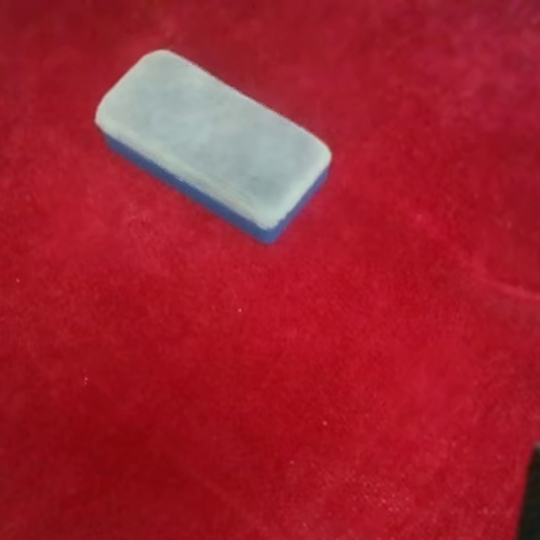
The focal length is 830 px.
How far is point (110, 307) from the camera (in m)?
0.392
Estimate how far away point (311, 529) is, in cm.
34.3
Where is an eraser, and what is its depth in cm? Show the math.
Pixel: (233, 154)
Endpoints: (118, 84), (307, 200)
Apparent size = √((307 − 118)² + (200 − 84)²) = 222 px
True size ≈ 11.6 cm
Distance from the camera = focal length × true size ÷ apparent size = 830 × 11.6 ÷ 222 = 43.4 cm
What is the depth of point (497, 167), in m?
0.415
